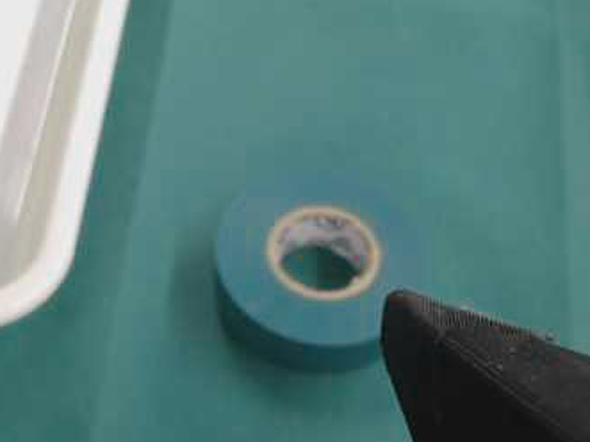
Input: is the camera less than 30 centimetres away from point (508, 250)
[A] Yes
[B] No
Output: B
